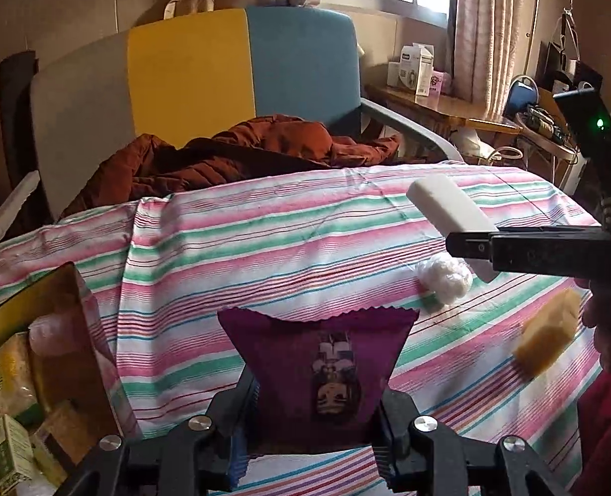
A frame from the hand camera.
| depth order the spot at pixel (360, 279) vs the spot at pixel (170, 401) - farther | the spot at pixel (360, 279) |
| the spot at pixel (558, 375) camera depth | 20.1 cm |
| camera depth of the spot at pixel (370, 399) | 7.6 cm |
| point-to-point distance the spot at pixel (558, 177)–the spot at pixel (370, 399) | 234.6 cm |
